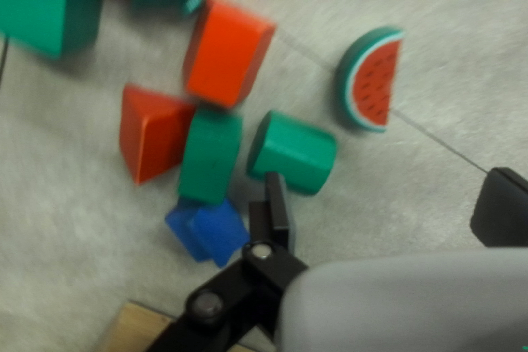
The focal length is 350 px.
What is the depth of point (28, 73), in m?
0.202
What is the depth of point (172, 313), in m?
0.310
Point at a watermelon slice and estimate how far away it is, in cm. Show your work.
Pixel: (365, 70)
Opposite edges: (356, 123), (374, 29)
Span in pixels = √((374 − 356)² + (123 − 29)²) = 96 px
Actual span ≈ 4.8 cm
Distance from the camera = focal length × actual span ÷ span in pixels = 350 × 4.8 ÷ 96 = 17.5 cm
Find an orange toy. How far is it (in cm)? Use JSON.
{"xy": [233, 34], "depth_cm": 15.8}
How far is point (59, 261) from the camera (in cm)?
28.1
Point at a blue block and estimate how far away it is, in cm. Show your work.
Pixel: (218, 227)
Opposite edges: (201, 245), (239, 215)
Span in pixels = √((239 − 201)² + (245 − 215)²) = 48 px
Actual span ≈ 3.0 cm
Distance from the camera = focal length × actual span ÷ span in pixels = 350 × 3.0 ÷ 48 = 21.9 cm
